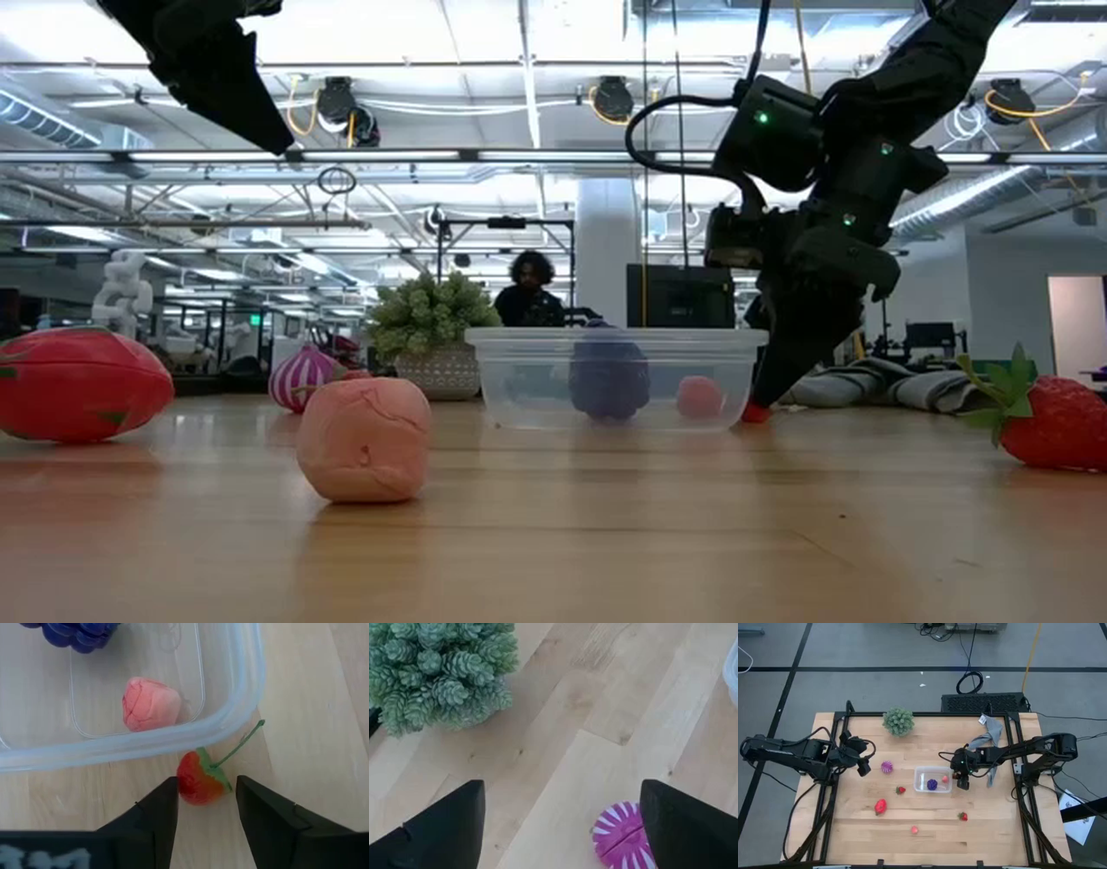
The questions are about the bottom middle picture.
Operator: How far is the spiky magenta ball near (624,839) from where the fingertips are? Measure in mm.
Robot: around 170 mm
